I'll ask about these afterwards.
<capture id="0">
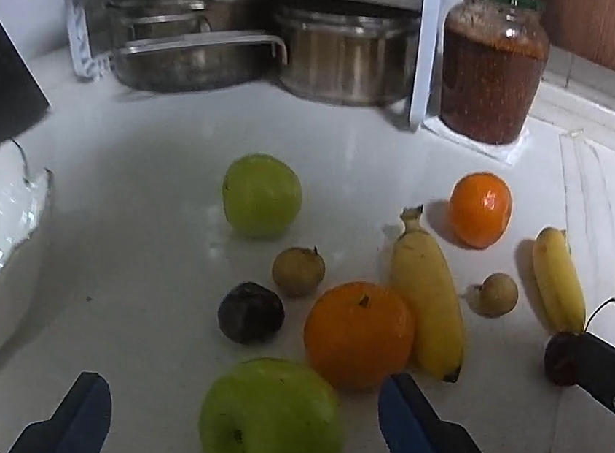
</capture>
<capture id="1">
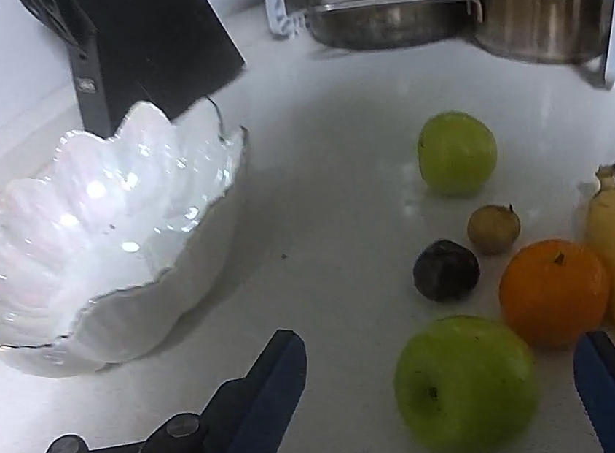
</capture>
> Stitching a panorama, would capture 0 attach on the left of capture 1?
no
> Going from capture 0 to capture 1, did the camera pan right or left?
left
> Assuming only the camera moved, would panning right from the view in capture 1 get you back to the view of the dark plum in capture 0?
yes
